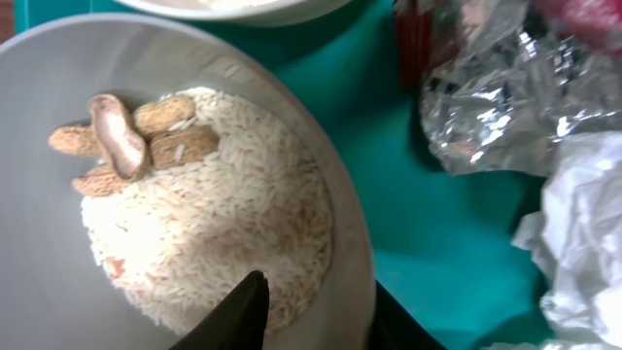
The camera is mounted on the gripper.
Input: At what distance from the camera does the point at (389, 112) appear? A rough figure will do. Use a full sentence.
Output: In this image, the depth of the point at (389, 112) is roughly 106 mm.
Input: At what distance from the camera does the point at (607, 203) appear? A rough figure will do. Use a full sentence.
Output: In this image, the depth of the point at (607, 203) is roughly 67 mm.
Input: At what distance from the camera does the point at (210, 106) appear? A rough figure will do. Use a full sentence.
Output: In this image, the depth of the point at (210, 106) is roughly 100 mm.
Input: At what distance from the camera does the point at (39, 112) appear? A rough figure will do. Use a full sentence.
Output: In this image, the depth of the point at (39, 112) is roughly 86 mm.
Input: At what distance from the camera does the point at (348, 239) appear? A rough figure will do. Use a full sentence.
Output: In this image, the depth of the point at (348, 239) is roughly 91 mm.
